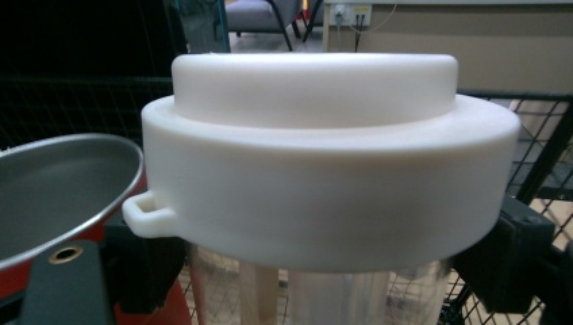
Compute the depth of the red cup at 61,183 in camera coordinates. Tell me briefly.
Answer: The camera is 15 centimetres from the red cup at 61,183.
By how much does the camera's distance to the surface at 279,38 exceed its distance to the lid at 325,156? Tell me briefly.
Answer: It's 334 centimetres deeper.
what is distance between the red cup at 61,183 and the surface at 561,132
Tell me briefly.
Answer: Roughly 24 centimetres.
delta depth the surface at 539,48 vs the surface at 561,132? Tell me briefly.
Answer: Depth difference is 107 centimetres.
